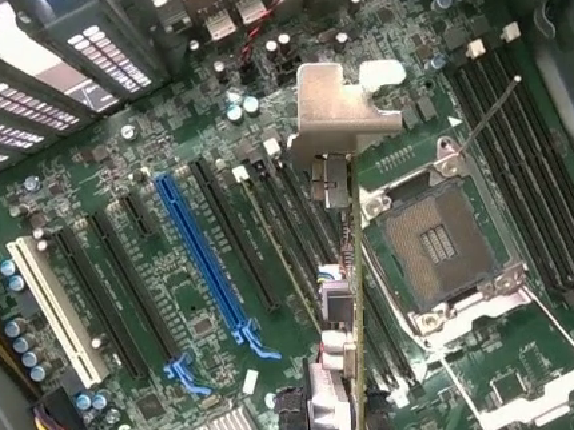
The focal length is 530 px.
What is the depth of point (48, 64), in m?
0.198
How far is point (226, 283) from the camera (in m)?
0.282
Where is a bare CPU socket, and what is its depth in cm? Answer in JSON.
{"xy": [443, 246], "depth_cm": 28.8}
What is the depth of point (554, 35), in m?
0.262
